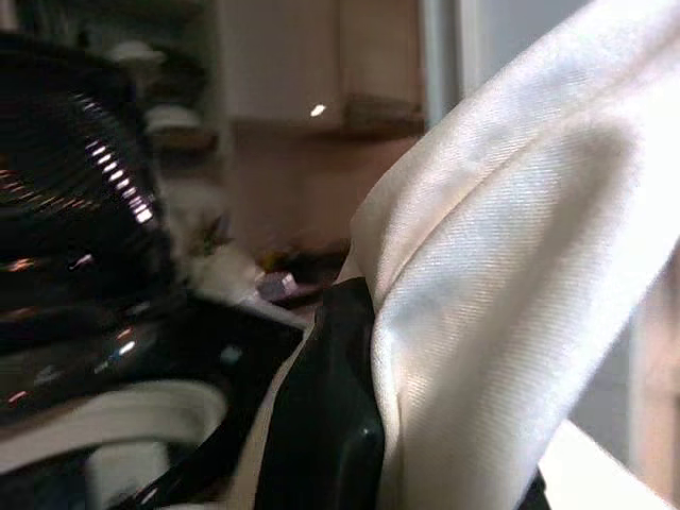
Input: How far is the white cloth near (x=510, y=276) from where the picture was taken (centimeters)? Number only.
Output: 6.3
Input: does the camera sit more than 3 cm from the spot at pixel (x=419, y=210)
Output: yes
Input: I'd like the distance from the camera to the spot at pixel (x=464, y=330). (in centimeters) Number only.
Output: 6.4
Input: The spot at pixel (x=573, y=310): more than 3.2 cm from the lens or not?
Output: yes
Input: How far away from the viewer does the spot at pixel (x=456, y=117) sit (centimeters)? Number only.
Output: 7.7
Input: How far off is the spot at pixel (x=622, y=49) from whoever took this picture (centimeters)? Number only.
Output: 7.3
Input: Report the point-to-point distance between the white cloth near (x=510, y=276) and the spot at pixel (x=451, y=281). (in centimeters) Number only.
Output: 0.9
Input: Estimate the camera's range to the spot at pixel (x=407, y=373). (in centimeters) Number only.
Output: 6.6
